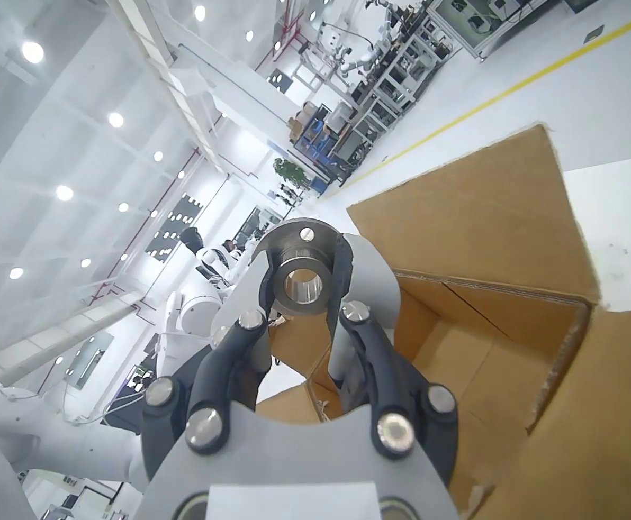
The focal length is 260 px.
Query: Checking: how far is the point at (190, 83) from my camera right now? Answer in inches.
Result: 148.6 inches
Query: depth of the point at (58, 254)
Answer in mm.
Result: 4334 millimetres
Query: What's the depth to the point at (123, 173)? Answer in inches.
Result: 185.5 inches
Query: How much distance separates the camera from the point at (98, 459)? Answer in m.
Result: 0.420 metres
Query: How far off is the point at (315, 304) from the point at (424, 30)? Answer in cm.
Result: 568.7 centimetres
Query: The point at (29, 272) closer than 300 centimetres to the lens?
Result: Nope
